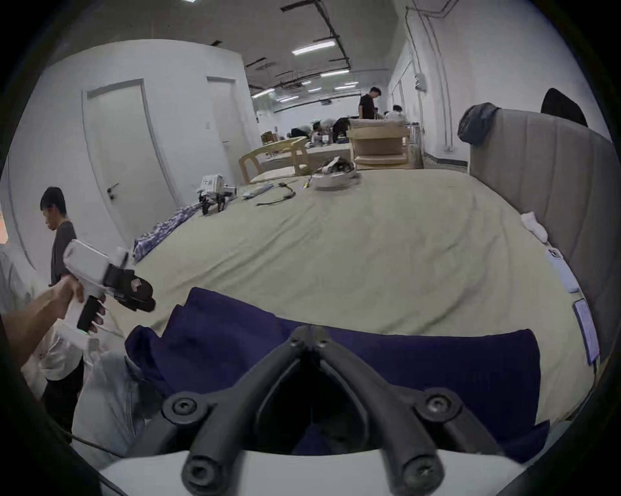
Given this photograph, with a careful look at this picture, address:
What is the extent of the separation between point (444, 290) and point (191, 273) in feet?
1.914

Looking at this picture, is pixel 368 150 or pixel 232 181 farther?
pixel 232 181

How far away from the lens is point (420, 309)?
0.242m

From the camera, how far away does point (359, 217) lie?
50.4cm

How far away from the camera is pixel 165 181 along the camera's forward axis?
1.724 m

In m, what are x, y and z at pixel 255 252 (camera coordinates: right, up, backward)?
(-0.141, -0.009, -0.458)

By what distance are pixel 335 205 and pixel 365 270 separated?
12.48 inches

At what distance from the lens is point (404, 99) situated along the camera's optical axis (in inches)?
147.05

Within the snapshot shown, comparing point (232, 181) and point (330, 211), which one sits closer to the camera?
point (330, 211)

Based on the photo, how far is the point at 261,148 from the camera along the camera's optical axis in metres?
1.608

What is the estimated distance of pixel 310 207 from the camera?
0.621 meters

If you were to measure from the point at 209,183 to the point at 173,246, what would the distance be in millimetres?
400

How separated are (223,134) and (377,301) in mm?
3428

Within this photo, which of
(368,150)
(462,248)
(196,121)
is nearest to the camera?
(462,248)

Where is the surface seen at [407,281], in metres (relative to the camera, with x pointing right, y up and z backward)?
(0.170, -0.057, -0.293)

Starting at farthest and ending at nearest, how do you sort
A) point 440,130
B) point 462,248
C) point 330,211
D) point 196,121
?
point 440,130 → point 196,121 → point 330,211 → point 462,248

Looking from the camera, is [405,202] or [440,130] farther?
[440,130]

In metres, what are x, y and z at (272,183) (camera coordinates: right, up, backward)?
(-0.231, 0.396, -1.067)

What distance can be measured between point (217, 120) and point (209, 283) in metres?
3.263

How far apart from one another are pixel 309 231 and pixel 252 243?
0.526ft

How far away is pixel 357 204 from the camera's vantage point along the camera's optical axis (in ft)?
1.887

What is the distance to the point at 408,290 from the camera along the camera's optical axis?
0.907 feet

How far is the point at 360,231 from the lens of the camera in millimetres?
443
